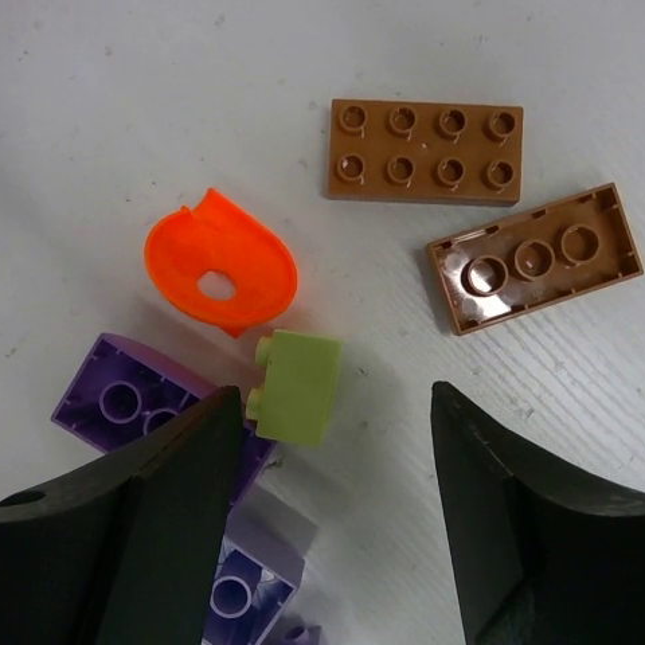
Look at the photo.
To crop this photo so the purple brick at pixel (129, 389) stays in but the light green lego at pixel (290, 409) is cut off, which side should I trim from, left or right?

right

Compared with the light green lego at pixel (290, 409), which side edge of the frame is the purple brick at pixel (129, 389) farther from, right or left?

right

